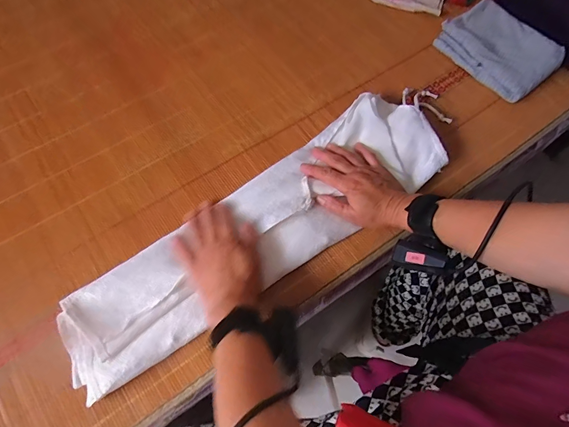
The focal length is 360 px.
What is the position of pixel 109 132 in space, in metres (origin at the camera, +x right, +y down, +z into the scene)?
(-0.283, -0.132, 0.572)

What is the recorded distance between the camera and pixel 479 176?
554mm

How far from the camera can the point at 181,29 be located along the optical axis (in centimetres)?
65.8

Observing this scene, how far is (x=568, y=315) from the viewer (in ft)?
0.864

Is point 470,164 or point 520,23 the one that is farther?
point 520,23

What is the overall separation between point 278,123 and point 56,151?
351mm

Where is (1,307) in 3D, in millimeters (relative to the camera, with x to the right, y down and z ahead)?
(-367, 122, 455)

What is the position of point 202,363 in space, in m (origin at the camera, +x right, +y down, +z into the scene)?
(-0.101, 0.186, 0.438)

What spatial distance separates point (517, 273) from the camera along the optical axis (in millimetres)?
359

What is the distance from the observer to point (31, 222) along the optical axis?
49.8 centimetres

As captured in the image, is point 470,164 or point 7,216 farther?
point 470,164

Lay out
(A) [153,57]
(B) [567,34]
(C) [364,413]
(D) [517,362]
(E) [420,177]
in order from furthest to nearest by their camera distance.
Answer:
(B) [567,34] → (A) [153,57] → (E) [420,177] → (C) [364,413] → (D) [517,362]

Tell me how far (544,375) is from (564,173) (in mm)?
1388

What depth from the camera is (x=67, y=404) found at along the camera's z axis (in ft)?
1.380

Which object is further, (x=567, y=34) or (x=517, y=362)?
(x=567, y=34)

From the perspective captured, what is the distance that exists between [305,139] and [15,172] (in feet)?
1.462

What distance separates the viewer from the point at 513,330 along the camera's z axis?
0.455 metres

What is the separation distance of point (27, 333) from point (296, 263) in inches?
13.93

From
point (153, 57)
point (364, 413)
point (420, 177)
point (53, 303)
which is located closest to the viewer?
point (364, 413)

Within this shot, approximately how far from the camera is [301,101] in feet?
1.963

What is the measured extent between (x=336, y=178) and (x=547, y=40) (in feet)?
1.567

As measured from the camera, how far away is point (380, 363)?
58.2 centimetres

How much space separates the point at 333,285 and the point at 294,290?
0.056 metres
